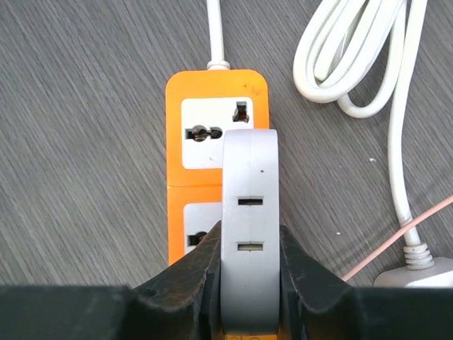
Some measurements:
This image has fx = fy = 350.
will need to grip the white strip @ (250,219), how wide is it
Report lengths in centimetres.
It's about 1.7 cm across.
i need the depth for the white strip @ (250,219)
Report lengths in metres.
Its depth is about 0.103 m.
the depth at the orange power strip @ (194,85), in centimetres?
It's roughly 16.3 cm from the lens.
